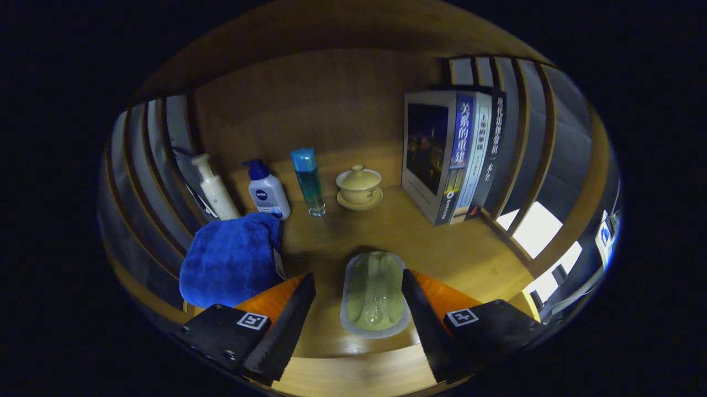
**Question:** Farther one, the pale packet @ (x=375, y=295) or the spot at pixel (x=257, y=251)?
**Answer:** the spot at pixel (x=257, y=251)

**Question:** I'd like the distance from the camera to the rearmost books @ (x=475, y=149).
**Answer:** 0.197 m

**Question:** what depth is the blue towel @ (x=229, y=262) at
**Answer:** 0.174 m

**Question:** Need to know how much deeper the spot at pixel (x=312, y=271) is than the spot at pixel (x=418, y=319).
**Answer:** 0.145 m

**Question:** What is the depth value of the spot at pixel (x=327, y=187)?
**Answer:** 0.385 m

**Question:** Let me check the distance from the blue towel @ (x=229, y=262) to the spot at pixel (x=476, y=176).
**Answer:** 0.370 m

